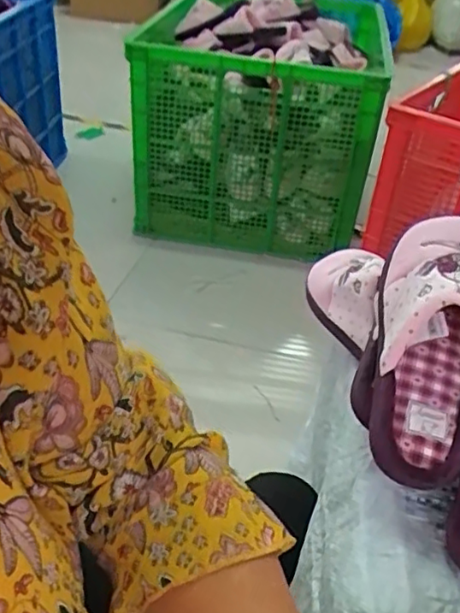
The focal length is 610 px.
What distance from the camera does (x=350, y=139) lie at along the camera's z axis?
1463 mm

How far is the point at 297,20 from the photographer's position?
67.00 inches

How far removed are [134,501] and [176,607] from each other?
6.1 cm

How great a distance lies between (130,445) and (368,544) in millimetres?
227

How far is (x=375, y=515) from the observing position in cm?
46.3

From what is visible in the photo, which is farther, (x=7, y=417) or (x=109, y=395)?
(x=109, y=395)

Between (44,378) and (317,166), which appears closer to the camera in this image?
(44,378)

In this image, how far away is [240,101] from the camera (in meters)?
1.45

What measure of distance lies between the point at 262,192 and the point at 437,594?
4.285ft

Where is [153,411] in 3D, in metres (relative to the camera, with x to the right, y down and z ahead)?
(-0.041, 0.057, 0.329)

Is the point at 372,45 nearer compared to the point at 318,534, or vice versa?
the point at 318,534

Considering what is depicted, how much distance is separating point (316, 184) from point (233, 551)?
53.65 inches

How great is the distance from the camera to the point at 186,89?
1475 millimetres

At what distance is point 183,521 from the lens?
0.31 meters

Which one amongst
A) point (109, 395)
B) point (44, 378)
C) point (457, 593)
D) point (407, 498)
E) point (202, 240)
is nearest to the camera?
point (44, 378)

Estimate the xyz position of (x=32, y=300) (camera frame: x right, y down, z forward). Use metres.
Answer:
(-0.077, -0.002, 0.240)

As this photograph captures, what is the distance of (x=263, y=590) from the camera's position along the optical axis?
28.8 cm

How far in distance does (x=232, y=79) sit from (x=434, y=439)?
1.16 metres

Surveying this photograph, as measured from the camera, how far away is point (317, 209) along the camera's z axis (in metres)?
1.61

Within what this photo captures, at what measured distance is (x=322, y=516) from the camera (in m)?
0.51

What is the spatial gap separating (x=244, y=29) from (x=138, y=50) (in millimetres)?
375

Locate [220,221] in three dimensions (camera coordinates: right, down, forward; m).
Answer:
(-0.026, -0.229, 1.660)

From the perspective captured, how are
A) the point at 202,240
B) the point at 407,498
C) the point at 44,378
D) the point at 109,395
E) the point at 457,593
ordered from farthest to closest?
the point at 202,240 → the point at 407,498 → the point at 457,593 → the point at 109,395 → the point at 44,378
